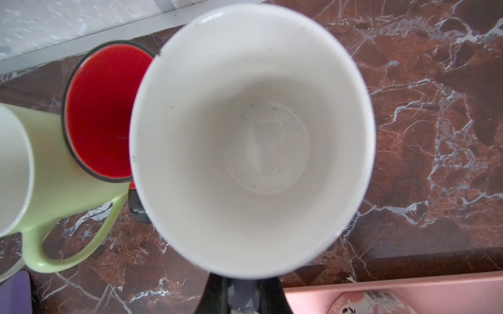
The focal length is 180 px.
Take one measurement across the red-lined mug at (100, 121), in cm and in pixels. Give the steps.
Actual size ≈ 8.6 cm
Edge pixels: (91, 175), (115, 41)
Apparent size = √((115 - 91)² + (175 - 41)²) = 136 px
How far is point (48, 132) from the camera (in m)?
0.118
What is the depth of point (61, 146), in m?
0.121
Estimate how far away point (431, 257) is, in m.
0.162
